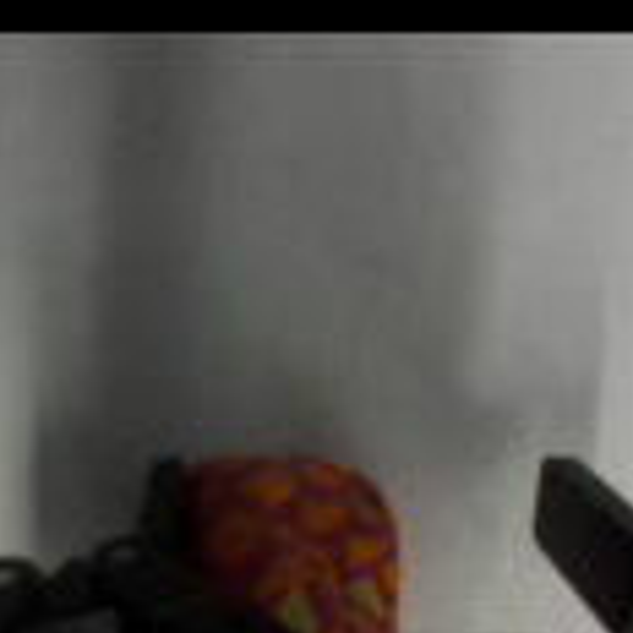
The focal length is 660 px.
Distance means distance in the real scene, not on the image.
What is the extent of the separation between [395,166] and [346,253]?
1.05 inches

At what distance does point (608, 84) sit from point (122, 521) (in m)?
0.177

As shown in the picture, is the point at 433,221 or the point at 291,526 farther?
the point at 433,221

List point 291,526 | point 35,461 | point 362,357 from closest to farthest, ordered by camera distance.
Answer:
point 291,526 → point 35,461 → point 362,357

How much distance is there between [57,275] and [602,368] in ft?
0.498

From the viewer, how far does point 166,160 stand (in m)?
0.168

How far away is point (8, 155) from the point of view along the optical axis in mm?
158

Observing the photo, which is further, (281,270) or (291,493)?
(281,270)

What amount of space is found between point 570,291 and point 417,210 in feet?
0.164

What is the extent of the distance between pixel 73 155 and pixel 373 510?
4.37 inches

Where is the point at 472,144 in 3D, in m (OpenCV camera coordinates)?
(0.041, -0.046, 0.188)

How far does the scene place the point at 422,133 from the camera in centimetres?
18.5

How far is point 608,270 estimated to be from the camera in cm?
19.8

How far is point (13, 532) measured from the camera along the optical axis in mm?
155

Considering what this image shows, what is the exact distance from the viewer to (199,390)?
16.8 cm

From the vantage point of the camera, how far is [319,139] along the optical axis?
17.8 cm

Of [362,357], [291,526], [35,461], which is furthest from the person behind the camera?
[362,357]

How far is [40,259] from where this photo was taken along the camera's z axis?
159 mm

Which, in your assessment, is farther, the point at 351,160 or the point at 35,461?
the point at 351,160

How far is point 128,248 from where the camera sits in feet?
0.540

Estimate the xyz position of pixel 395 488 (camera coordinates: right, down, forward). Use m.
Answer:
(0.021, 0.047, 0.180)

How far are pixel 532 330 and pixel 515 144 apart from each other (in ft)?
0.166

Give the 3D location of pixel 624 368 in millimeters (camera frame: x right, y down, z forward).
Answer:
(87, 16, 198)
